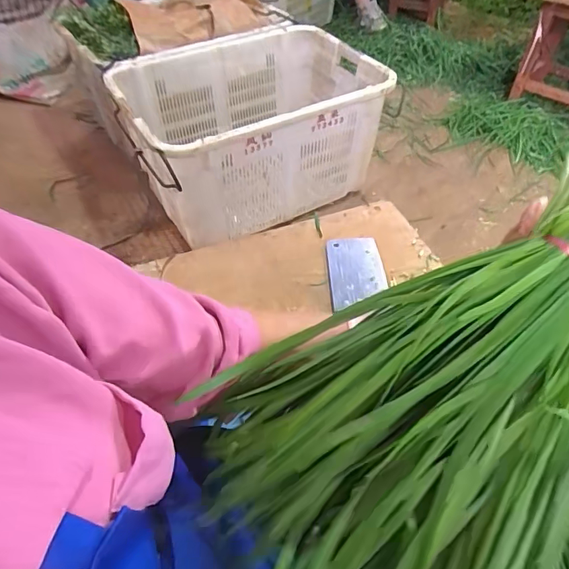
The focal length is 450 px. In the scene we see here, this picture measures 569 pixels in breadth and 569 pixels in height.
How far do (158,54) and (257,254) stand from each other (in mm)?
830

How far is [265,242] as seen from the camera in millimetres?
877

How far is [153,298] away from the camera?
0.30 meters

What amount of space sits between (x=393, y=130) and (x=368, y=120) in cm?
55.0

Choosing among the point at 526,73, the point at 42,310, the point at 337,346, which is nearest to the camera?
the point at 42,310

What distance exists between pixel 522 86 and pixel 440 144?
0.48 m

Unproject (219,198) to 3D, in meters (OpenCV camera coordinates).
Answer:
(-0.180, -0.239, 1.252)

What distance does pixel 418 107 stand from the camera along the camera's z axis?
1.90 metres

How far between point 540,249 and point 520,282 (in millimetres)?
28

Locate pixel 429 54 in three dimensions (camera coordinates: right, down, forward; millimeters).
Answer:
(665, -1057, 2077)

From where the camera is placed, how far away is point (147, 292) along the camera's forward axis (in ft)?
0.98

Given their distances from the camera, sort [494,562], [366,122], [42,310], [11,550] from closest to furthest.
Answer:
1. [11,550]
2. [42,310]
3. [494,562]
4. [366,122]

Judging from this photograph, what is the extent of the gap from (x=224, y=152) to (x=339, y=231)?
36.3 cm

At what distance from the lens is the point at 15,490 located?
0.613 feet

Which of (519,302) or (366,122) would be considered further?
(366,122)

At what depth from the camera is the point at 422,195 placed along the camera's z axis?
1.43 meters

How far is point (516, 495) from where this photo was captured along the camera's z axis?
0.27 m

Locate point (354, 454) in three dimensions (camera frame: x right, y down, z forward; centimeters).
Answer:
(4.5, 10.9, 28.9)

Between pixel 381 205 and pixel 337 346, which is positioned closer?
pixel 337 346

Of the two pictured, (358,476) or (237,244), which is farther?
(237,244)

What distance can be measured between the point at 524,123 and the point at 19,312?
1858mm

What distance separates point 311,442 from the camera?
0.969 feet

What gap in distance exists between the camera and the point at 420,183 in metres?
1.48
